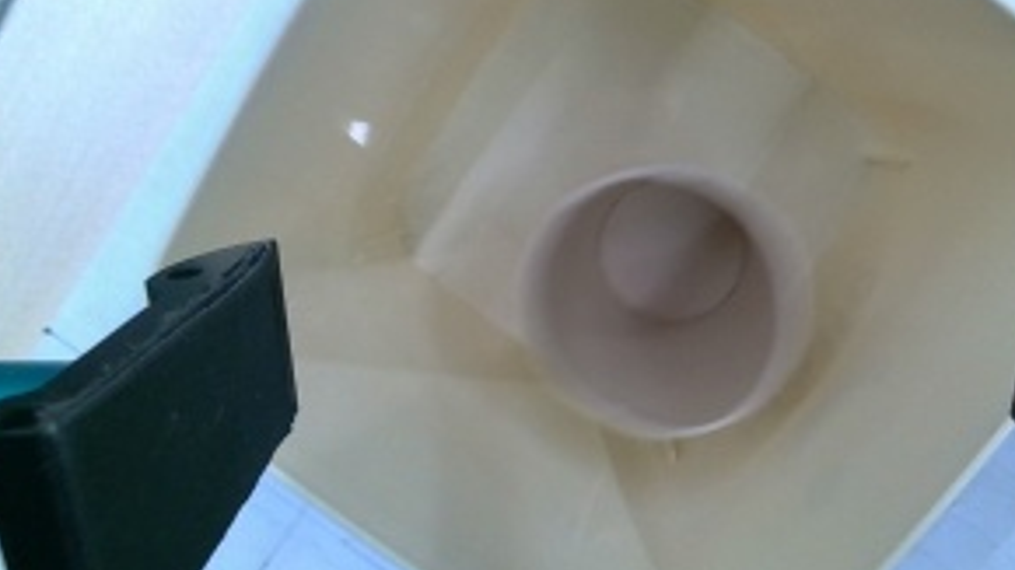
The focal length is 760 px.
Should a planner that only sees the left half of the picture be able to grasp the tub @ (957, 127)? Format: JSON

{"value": "no"}

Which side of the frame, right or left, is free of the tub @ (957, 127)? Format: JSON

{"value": "left"}

